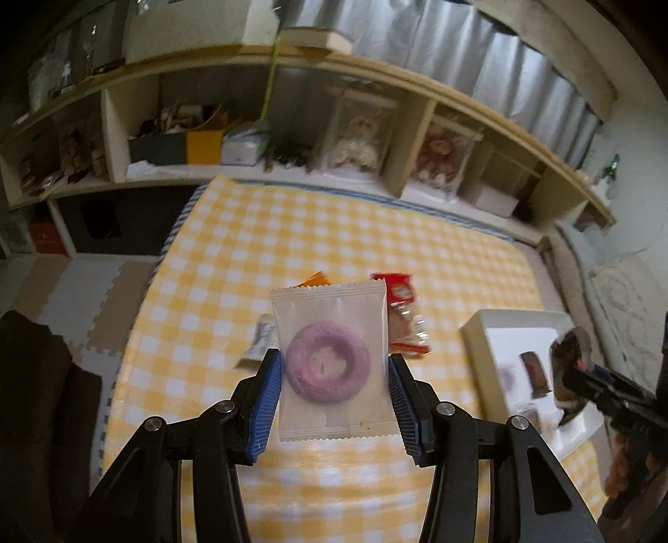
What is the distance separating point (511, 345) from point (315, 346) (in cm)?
36.2

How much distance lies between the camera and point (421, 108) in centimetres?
40.6

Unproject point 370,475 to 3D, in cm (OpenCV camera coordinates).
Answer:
(3.5, 16.8, 19.1)

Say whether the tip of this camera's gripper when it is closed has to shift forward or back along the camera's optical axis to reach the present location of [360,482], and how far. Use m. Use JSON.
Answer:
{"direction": "forward", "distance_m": 0.055}

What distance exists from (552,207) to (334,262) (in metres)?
0.925

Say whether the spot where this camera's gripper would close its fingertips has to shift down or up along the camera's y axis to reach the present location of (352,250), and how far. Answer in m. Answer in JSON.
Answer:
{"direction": "up", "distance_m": 0.088}

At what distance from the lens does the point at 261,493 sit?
6.30 inches

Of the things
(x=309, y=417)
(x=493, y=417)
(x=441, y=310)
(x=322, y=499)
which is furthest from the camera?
(x=441, y=310)

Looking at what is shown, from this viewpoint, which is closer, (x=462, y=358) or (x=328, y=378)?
(x=328, y=378)

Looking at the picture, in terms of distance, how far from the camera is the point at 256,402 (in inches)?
3.04

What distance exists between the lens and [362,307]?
0.118 m

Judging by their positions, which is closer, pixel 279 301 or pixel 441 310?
pixel 279 301

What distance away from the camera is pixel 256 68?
0.523 metres

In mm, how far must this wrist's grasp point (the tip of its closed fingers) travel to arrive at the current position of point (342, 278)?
218

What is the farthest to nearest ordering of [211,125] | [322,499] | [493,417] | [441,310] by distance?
1. [211,125]
2. [441,310]
3. [493,417]
4. [322,499]

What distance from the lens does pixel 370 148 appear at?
1.672 ft

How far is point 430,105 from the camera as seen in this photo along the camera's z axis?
383 mm

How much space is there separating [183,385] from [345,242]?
0.962ft

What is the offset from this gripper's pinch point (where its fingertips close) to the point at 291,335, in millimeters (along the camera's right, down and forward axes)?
(-17, -13, -15)

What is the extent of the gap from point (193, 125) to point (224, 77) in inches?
8.29

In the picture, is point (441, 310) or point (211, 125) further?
point (211, 125)

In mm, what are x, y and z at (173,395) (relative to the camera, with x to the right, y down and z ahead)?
(-142, 97, 192)

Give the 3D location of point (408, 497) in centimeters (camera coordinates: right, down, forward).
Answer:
(7.2, 19.4, 17.9)

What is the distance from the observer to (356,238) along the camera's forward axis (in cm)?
40.7

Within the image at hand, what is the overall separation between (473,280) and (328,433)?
40.0 cm

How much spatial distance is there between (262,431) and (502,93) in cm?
108.6

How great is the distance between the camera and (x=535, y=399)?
0.271m
